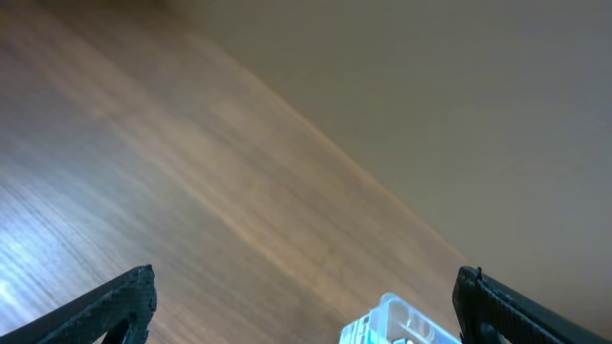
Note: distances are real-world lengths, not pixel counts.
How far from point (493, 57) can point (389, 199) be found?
13.76 inches

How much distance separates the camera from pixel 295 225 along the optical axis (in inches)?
19.56

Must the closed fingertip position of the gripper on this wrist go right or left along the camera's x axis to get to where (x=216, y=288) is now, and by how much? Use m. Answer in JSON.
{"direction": "left", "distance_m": 0.104}

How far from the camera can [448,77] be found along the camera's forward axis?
574 mm

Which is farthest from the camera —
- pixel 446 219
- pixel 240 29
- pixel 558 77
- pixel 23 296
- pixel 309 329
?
pixel 446 219

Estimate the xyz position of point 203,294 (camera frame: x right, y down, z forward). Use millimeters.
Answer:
(-117, 138, 349)

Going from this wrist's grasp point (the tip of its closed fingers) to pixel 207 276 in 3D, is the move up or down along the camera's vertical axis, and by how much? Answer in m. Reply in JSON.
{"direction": "down", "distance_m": 0.089}

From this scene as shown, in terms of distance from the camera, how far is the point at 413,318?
431 mm

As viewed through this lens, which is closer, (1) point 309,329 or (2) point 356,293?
(1) point 309,329

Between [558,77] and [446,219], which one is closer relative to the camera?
[558,77]

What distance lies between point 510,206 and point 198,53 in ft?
2.43

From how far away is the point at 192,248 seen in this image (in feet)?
1.23

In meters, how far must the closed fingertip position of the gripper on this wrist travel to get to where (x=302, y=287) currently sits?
0.36

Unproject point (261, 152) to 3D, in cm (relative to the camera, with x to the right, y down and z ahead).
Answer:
(-8.2, -3.7, 56.6)

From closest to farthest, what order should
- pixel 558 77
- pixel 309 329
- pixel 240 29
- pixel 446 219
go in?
pixel 309 329, pixel 558 77, pixel 240 29, pixel 446 219

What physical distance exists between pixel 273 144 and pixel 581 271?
0.73 m

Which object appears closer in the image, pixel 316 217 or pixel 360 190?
pixel 316 217

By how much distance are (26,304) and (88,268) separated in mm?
50

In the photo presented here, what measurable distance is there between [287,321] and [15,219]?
0.30 meters

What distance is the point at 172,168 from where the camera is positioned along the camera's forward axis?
1.416 feet

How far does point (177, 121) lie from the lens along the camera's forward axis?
493mm

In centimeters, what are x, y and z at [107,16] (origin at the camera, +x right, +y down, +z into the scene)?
(-36.0, -28.2, 55.5)

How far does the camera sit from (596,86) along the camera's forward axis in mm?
501

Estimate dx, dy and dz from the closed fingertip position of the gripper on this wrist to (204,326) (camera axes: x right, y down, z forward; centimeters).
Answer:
(-10.8, 13.0, 23.4)

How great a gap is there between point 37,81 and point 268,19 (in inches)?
16.30

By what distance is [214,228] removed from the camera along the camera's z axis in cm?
41.1

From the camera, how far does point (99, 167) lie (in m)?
0.37
